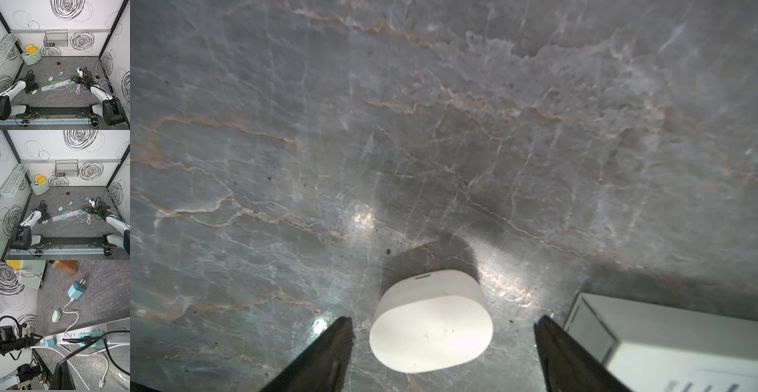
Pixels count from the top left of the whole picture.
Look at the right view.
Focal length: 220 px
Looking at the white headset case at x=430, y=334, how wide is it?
2.3 inches

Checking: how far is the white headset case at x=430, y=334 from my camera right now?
4.1 inches

